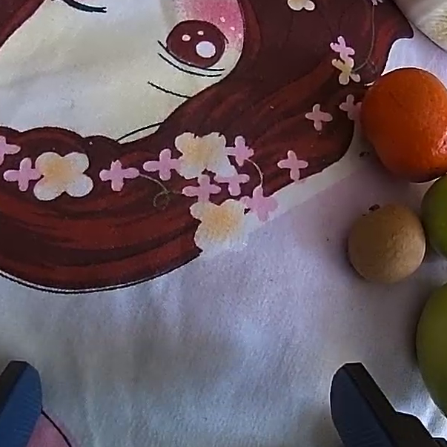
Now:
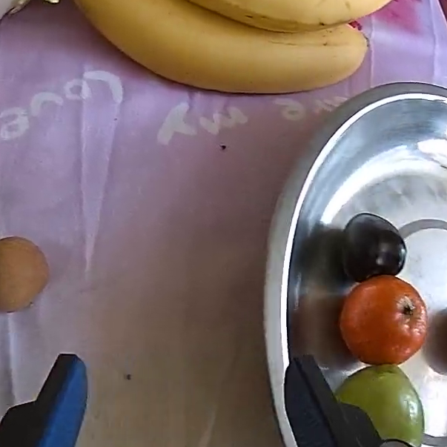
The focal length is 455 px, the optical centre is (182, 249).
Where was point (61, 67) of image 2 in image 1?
out of view
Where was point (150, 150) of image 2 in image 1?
out of view
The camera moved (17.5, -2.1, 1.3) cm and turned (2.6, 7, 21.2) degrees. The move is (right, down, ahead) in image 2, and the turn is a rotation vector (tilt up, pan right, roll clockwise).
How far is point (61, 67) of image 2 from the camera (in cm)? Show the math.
In image 1: out of view, so can't triangulate
Estimated depth ≈ 18.2 cm
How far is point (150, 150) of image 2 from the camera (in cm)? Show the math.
In image 1: out of view, so can't triangulate
Estimated depth ≈ 18.3 cm
